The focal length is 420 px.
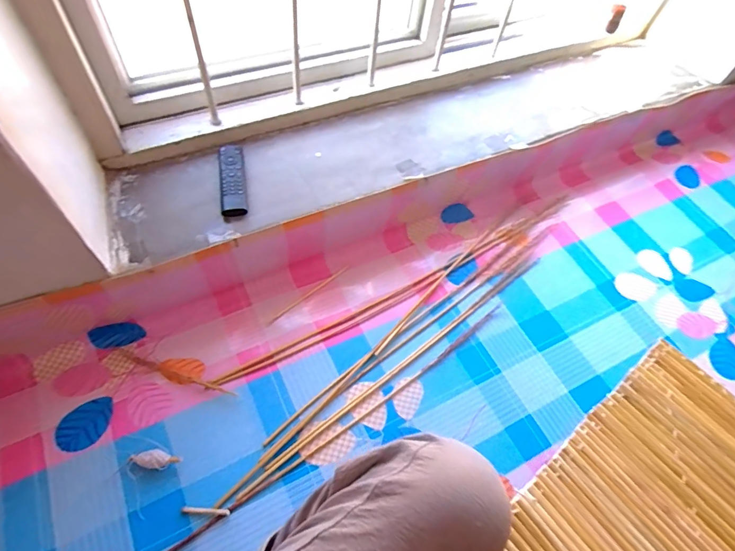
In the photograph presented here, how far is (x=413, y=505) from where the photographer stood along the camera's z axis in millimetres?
297

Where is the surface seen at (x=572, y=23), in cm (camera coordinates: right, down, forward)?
(48.7, -60.0, 100.4)

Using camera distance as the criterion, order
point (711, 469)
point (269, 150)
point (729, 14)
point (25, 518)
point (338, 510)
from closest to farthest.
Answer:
point (338, 510) < point (711, 469) < point (25, 518) < point (269, 150) < point (729, 14)

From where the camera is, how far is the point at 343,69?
0.84 meters

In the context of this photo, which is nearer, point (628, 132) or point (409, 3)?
point (409, 3)

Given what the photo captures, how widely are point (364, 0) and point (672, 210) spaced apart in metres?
0.83

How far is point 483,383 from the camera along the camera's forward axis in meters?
0.76

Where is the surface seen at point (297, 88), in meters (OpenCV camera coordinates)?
(-0.135, -0.362, 0.814)

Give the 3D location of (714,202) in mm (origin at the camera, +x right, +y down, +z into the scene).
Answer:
(836, -177, 1017)

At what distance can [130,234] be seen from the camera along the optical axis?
0.68m

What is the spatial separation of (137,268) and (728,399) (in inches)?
31.99

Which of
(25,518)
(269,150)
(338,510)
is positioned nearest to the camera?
(338,510)

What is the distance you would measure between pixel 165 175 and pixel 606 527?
820 mm

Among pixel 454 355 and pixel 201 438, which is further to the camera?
pixel 454 355

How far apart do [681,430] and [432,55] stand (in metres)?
0.79

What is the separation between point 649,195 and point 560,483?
2.782 ft

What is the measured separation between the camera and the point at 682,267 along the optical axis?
0.91 meters

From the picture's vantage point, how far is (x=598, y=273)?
892mm

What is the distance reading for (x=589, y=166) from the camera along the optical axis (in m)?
1.07

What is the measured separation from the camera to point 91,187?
2.256ft

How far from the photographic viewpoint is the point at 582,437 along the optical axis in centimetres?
46.2

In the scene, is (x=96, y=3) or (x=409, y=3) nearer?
(x=96, y=3)

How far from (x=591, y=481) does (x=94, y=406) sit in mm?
722
